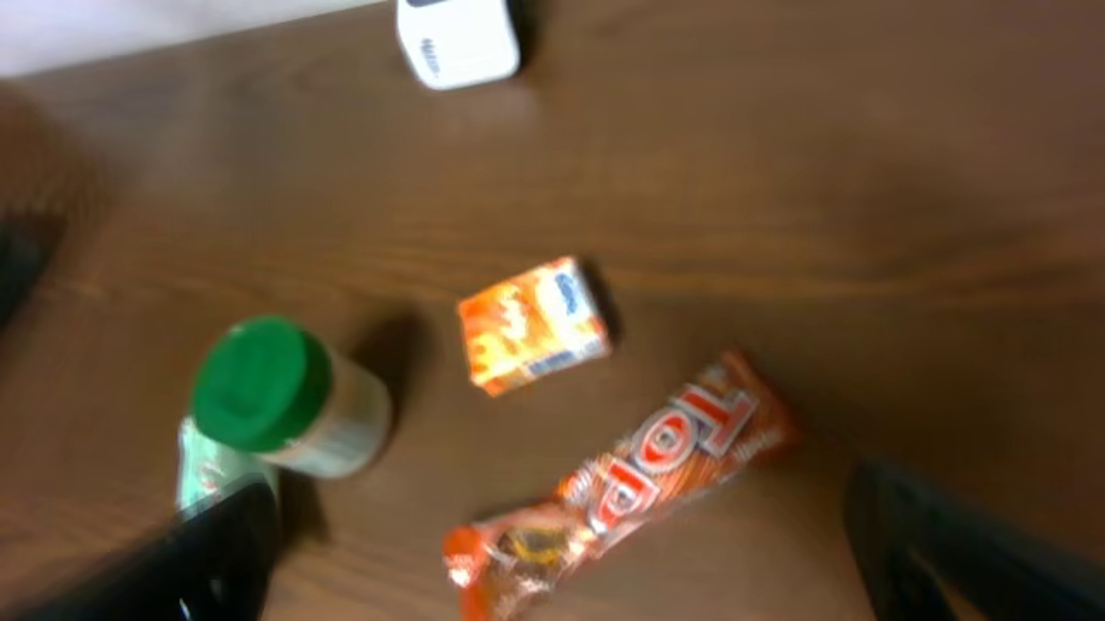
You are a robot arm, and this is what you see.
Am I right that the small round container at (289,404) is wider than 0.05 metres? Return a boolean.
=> true
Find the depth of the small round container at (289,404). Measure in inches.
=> 9.9 inches
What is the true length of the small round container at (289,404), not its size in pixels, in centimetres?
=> 9.8 centimetres
